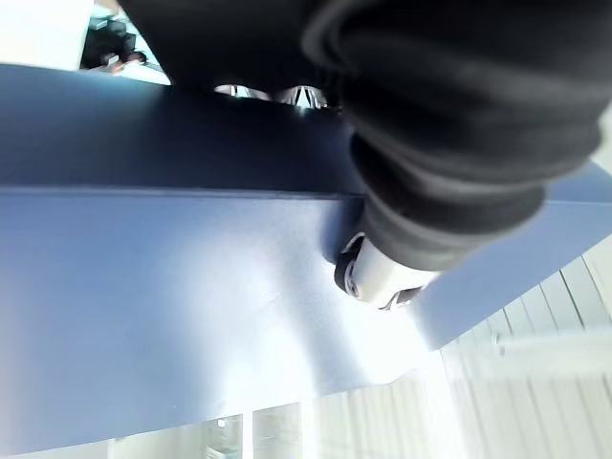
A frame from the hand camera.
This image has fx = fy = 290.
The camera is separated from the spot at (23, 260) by 2.5 inches.
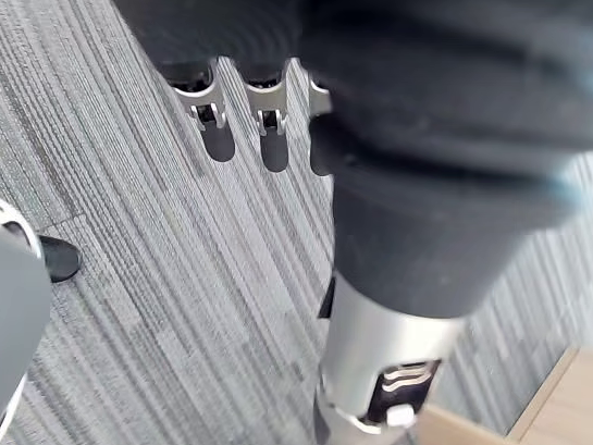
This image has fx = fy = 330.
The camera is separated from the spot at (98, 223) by 20.5 inches.
